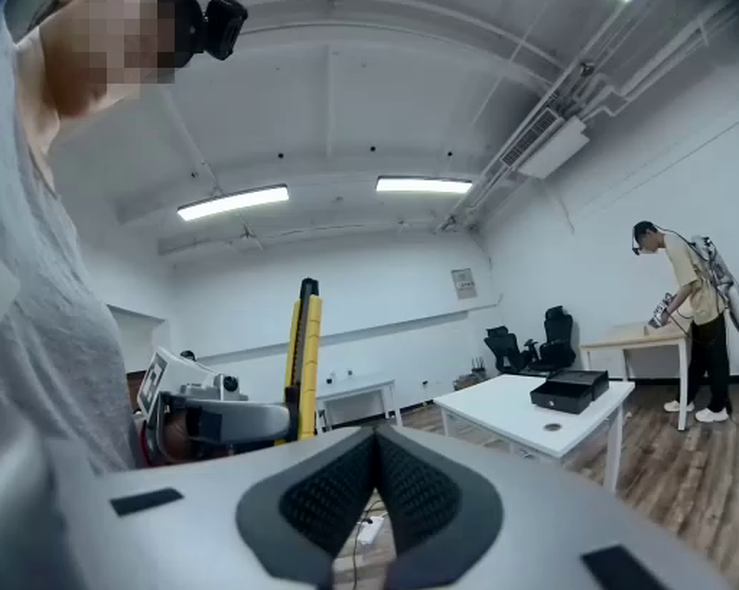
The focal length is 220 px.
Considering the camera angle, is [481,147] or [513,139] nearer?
[513,139]

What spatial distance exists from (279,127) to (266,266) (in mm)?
2021

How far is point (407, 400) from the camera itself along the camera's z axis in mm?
3172

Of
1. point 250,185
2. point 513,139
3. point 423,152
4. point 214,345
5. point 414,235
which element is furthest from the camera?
point 414,235

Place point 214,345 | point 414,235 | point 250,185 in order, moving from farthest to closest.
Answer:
point 414,235
point 214,345
point 250,185

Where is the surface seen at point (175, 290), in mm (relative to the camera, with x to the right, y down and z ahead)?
(-3251, -147, 2976)

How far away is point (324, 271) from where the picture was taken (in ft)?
11.198

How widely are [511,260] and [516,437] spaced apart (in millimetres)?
3498

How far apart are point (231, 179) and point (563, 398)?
10.968 feet

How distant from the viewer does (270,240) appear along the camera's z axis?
325.0 centimetres

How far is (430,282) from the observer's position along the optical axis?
11.995 feet

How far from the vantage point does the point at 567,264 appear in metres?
2.330

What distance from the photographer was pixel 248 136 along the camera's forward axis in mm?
1856

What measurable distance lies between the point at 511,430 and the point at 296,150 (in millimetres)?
2970

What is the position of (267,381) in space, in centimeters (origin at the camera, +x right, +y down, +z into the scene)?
(-153.5, 127.3, 293.3)

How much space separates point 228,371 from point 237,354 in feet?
1.012

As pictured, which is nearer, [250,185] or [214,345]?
[250,185]

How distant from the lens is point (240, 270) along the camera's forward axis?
3.218m

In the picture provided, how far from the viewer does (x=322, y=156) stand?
2.356 metres

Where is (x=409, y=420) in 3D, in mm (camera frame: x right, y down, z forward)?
(567, 1780, 2768)

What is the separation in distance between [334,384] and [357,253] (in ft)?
6.839

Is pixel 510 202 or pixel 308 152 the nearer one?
pixel 308 152

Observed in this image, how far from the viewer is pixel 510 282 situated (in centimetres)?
339.3
